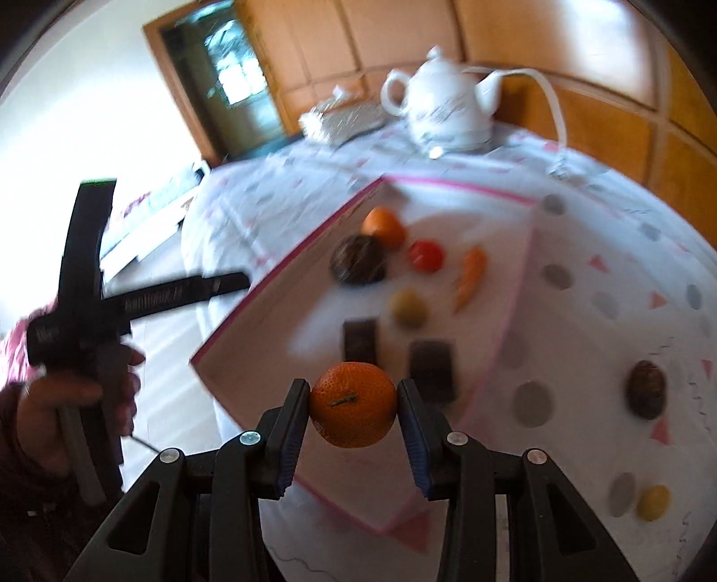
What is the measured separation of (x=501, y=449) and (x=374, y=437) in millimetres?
83

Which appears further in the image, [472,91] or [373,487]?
[472,91]

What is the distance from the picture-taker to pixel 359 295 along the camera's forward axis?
22.3 cm

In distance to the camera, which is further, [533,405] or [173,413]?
[173,413]

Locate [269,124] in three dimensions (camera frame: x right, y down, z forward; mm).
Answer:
(-1207, -2754, 3226)

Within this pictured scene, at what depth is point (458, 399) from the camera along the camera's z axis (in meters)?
0.15

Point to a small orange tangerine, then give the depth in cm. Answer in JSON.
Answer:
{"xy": [354, 403], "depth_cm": 10.1}

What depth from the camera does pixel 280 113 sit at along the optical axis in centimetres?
206.4

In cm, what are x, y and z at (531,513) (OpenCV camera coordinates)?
(4.4, 4.9, 4.3)

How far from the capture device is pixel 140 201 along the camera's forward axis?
1627 millimetres

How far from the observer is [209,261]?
0.35 meters

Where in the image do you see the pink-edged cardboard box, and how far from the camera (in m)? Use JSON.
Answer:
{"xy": [251, 314], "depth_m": 0.223}

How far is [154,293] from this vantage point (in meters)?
0.12

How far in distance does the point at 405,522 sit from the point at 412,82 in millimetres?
538

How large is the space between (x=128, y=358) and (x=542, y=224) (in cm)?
37.2

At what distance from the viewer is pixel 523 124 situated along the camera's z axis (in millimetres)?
334

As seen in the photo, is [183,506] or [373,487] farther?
[373,487]

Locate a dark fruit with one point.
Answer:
(645, 390)

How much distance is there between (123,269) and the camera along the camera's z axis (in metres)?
1.93

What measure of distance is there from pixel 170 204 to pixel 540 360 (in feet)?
7.99

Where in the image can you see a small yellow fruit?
(654,502)
